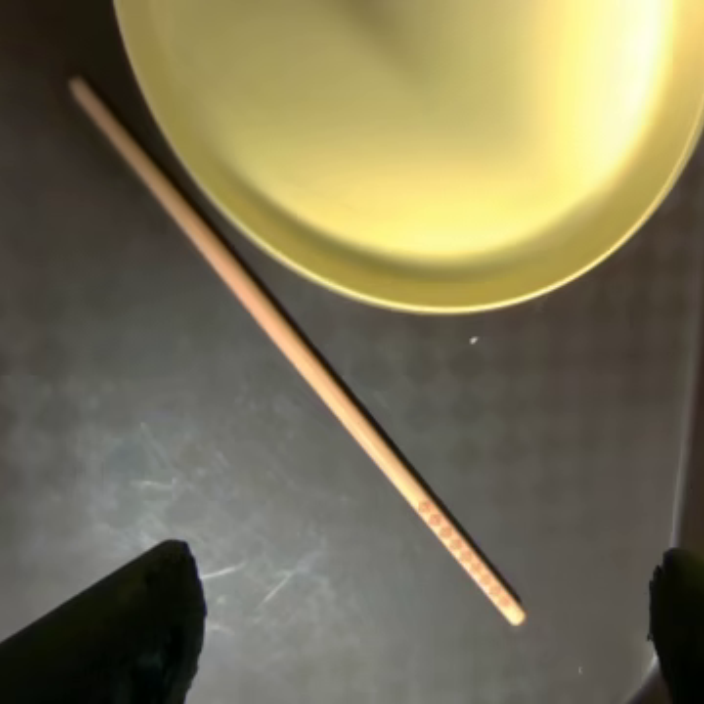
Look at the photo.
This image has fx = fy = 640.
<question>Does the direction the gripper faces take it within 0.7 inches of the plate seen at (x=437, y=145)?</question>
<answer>no</answer>
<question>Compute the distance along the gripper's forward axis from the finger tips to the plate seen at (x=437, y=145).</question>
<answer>The plate seen at (x=437, y=145): 0.146 meters.</answer>
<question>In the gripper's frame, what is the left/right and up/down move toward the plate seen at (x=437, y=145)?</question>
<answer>You'd move 0.004 meters right and 0.042 meters up.</answer>
